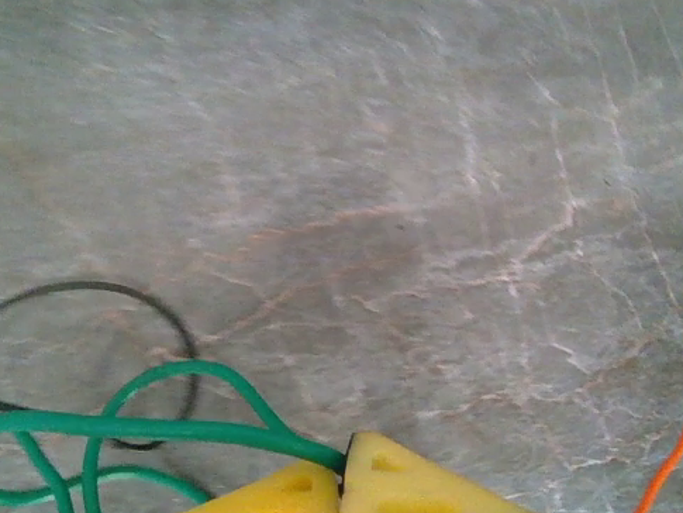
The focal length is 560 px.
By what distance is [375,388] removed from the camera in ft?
0.442

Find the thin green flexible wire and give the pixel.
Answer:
(59, 423)

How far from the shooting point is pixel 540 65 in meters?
0.130

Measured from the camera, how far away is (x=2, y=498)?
0.437 ft

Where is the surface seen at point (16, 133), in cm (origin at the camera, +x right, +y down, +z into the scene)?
(-7.6, -2.9, 12.7)

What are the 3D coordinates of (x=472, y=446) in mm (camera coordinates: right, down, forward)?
(32, 47, 137)

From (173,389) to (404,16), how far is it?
104 millimetres

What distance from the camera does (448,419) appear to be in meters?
0.136

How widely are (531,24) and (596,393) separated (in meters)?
0.090

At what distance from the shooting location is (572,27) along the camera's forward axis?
130 millimetres

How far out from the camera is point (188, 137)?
129 millimetres

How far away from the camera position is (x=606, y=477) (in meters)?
0.138

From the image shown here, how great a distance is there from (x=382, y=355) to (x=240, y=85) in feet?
0.237

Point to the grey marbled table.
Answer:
[385,136]

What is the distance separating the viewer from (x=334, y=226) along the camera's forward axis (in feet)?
0.431

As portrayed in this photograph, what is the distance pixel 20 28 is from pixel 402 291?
10.7cm
